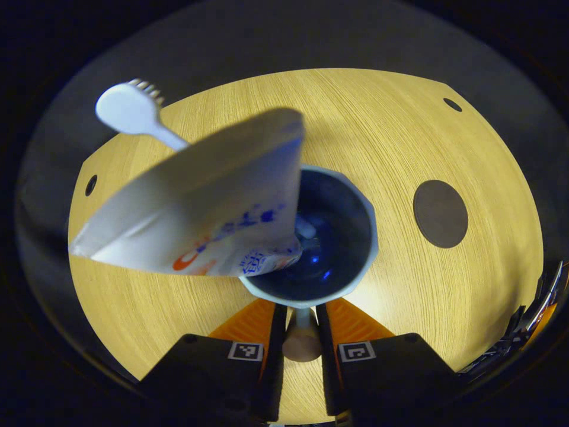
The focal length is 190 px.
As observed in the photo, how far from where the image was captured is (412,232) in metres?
0.189

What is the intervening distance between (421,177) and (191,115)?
1.244 ft

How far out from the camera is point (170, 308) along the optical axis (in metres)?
0.186

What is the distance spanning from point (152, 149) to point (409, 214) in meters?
0.421

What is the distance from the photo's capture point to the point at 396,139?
0.225 metres

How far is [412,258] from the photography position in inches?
7.11

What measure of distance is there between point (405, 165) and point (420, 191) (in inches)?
1.80

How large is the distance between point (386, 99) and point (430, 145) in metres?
0.128

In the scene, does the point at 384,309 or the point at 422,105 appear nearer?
the point at 384,309

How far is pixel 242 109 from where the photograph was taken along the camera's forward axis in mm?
253

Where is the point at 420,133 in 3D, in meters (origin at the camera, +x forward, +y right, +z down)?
(0.227, 0.220, -0.153)

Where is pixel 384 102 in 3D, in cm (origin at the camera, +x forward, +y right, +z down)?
(24.8, 17.1, -22.6)

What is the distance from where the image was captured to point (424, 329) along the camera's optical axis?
0.149m

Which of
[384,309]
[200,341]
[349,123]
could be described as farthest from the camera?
[349,123]

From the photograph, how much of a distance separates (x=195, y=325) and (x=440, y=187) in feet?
1.279

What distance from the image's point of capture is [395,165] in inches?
8.42

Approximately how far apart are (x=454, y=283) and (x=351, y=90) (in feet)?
1.278

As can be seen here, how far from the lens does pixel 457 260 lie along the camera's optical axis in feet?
0.554

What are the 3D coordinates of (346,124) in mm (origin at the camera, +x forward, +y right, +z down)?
(237, 87, -147)

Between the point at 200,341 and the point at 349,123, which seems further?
the point at 349,123

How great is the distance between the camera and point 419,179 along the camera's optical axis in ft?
0.676

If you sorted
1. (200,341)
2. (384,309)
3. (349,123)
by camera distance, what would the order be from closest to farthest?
(200,341)
(384,309)
(349,123)
